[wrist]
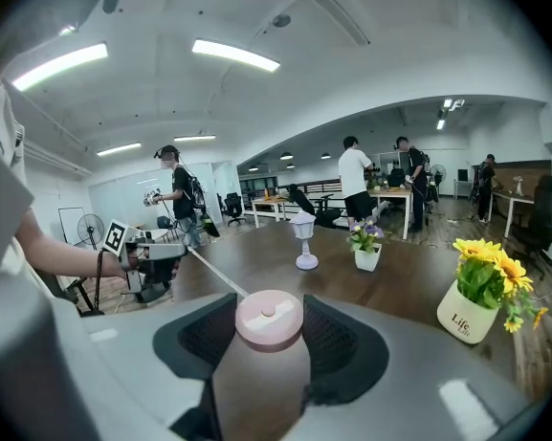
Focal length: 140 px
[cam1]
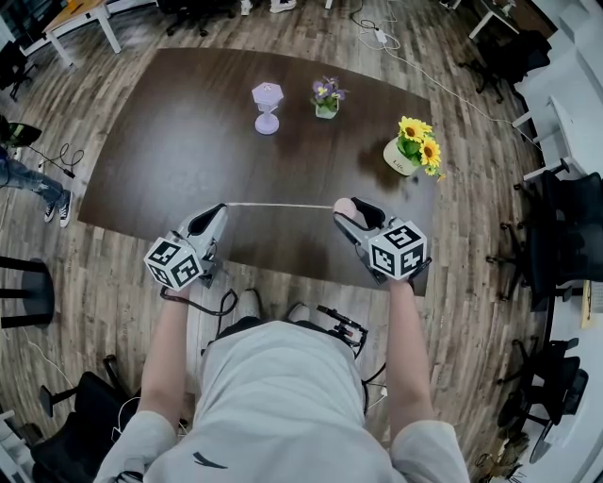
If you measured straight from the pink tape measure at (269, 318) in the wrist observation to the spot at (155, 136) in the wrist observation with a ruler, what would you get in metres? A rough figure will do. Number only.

5.7

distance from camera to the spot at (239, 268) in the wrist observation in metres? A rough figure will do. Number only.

0.5

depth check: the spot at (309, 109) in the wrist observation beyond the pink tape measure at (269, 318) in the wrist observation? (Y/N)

Y.

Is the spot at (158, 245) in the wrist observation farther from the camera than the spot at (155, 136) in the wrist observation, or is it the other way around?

spot at (155, 136) in the wrist observation

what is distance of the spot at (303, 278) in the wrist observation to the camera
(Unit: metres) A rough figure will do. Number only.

0.4

